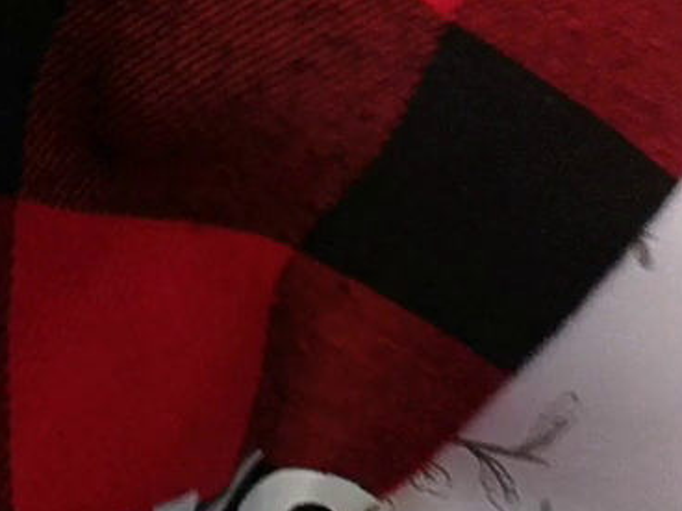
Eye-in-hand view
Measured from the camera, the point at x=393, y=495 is 100mm away.
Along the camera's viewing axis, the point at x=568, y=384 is 84mm out.
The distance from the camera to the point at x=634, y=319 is 78mm.
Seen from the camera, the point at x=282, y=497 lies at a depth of 97mm.
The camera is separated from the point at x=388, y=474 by 98mm.
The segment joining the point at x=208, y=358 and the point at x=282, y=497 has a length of 31mm.
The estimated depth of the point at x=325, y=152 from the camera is 76mm.
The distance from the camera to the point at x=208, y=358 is 81mm.
